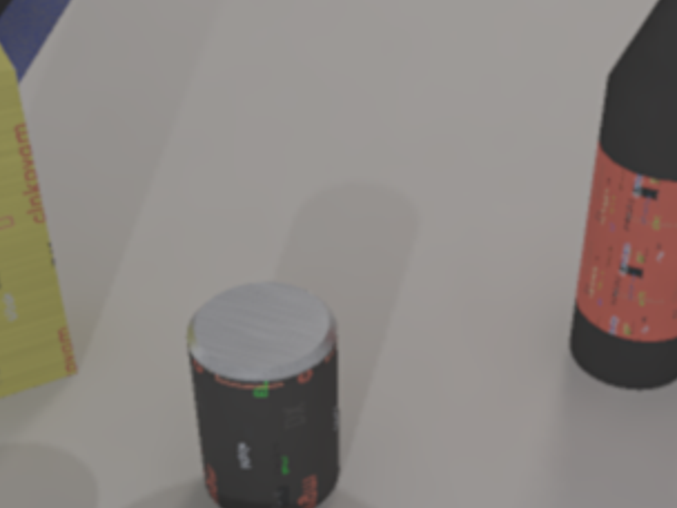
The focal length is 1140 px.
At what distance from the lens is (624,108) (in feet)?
1.93

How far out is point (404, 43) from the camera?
3.474 feet

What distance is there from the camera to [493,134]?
92.6 cm

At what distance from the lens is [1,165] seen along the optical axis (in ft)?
1.99

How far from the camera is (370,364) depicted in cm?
70.5

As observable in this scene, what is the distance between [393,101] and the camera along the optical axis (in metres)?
0.97

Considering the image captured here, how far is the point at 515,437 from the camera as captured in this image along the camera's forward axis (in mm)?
652

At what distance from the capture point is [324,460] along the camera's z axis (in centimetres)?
59.3
